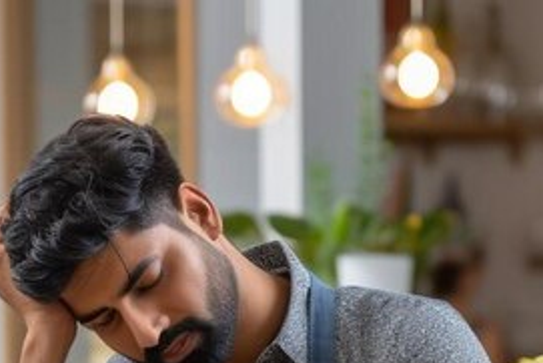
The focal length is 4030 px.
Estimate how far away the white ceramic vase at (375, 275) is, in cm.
729.4
